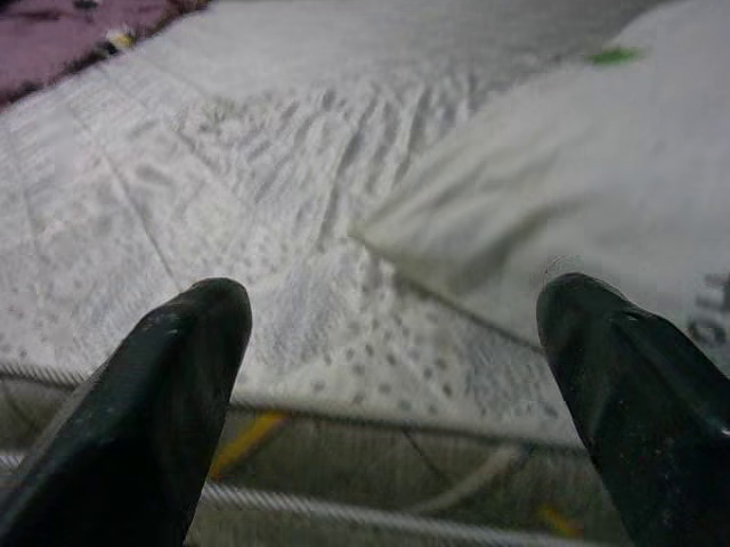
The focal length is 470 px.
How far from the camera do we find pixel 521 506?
0.273 m

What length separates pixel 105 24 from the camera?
1.084 metres

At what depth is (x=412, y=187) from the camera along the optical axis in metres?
0.331

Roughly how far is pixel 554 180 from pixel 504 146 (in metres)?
0.043

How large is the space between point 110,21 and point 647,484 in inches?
54.30

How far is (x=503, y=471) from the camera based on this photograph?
0.881ft

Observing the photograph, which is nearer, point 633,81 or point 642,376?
point 642,376

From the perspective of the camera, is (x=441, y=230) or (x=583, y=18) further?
(x=583, y=18)

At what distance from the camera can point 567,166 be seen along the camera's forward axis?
26.6 cm

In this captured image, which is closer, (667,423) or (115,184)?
(667,423)

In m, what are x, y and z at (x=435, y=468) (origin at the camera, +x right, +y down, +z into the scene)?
(0.039, 0.117, 0.276)

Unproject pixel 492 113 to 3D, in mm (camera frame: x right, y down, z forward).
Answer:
(83, -107, 314)

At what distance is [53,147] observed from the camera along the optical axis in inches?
24.32

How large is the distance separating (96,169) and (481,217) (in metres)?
0.488

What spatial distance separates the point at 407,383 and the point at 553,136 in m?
0.176

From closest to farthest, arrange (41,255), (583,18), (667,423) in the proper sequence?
1. (667,423)
2. (41,255)
3. (583,18)

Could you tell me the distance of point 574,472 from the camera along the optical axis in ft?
0.859

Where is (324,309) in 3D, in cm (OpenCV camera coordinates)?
(-3.3, 2.8, 35.1)

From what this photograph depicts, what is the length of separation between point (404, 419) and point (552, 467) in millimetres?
87

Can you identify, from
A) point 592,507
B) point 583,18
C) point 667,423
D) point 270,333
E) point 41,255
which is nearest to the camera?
point 667,423

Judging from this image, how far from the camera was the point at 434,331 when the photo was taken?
32.8 centimetres

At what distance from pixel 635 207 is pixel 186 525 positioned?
0.807 ft

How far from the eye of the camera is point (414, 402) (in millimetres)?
285
